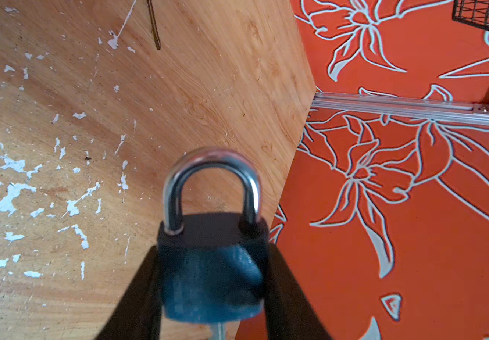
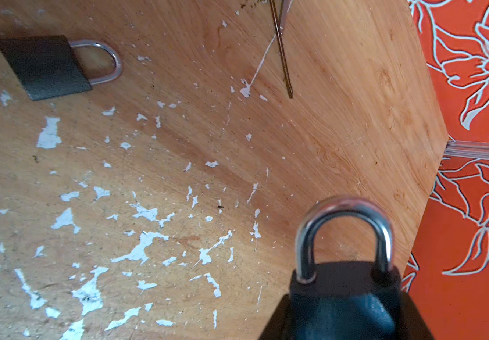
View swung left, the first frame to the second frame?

yes

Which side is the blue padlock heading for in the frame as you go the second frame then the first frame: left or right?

left

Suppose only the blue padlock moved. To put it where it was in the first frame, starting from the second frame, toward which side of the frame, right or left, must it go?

left

